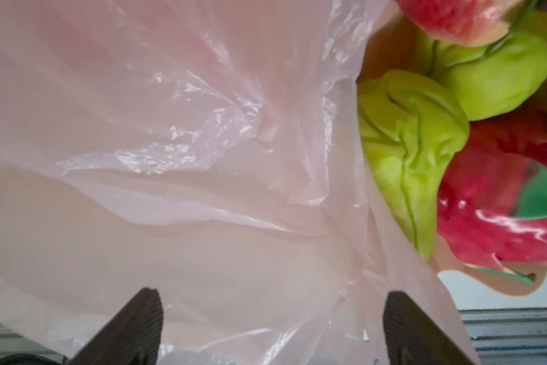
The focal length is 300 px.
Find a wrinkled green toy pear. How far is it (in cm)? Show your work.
Position in the image: (414, 124)
Edge pixels: (374, 178), (465, 142)
Size in pixels = √((465 - 374)² + (178 - 142)²) = 98 px
Physical size ≈ 4.5 cm
Distance from the camera = focal length · physical size / size in pixels = 300 · 4.5 / 98 = 13.8 cm
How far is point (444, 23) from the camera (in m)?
0.133
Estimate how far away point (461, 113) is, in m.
0.141
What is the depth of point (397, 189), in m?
0.144
